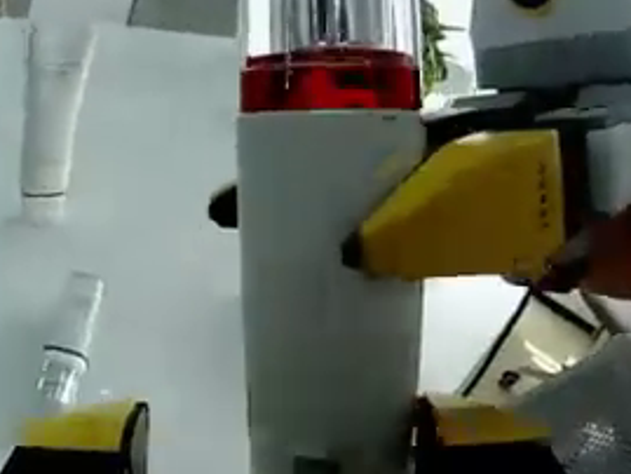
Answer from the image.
farther-by the white tube near column 52, row 123 vs the small tube near column 66, row 339 = 7.5 cm
camera proximity the white pump bottle near column 327, row 287 vs pixel column 83, row 296 = the white pump bottle near column 327, row 287
camera depth of pixel column 216, row 332 = 37.5 cm
the white pump bottle near column 327, row 287 distance from the white tube near column 52, row 123 = 34.3 cm
pixel column 329, row 235 observed depth = 9.1 cm
pixel column 418, row 423 distance from viewpoint = 11.1 cm
pixel column 123, row 430 camera depth = 9.7 cm
